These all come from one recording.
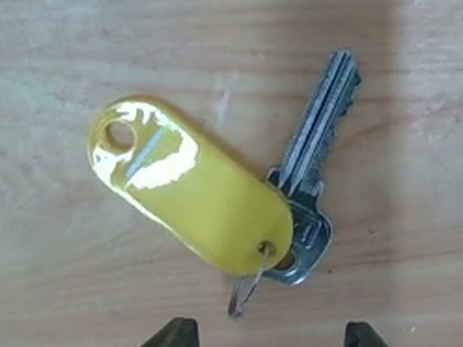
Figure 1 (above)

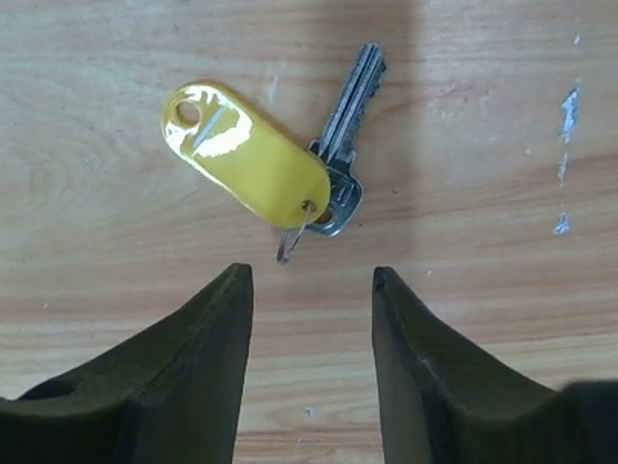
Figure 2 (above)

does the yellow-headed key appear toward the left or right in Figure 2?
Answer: left
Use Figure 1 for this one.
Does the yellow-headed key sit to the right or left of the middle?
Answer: left
